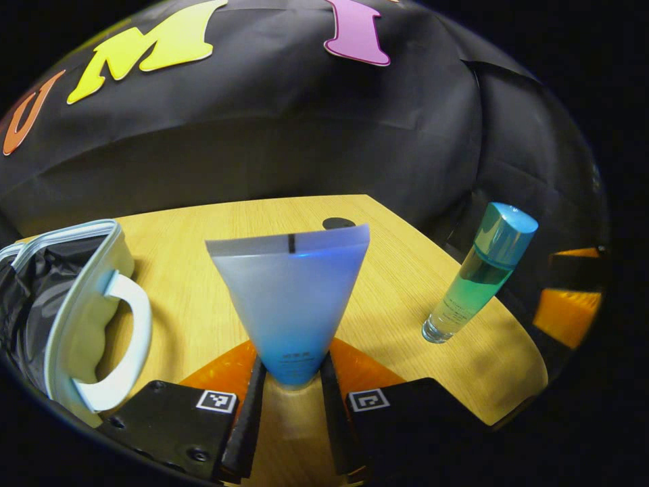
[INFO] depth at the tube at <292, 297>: 0.06 m.
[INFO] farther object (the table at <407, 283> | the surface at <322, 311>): The table at <407, 283>.
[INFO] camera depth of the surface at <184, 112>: 0.22 m.
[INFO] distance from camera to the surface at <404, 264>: 0.29 m.
